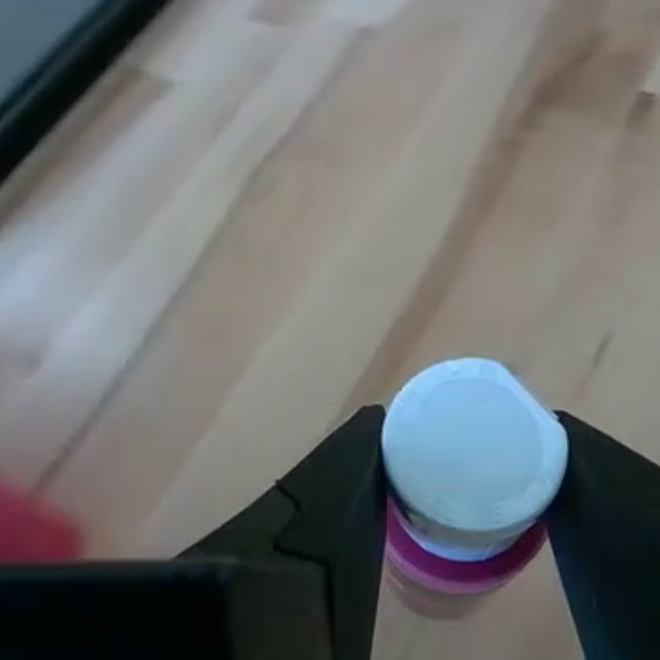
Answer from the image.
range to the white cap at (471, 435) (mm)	87
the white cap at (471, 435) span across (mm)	27
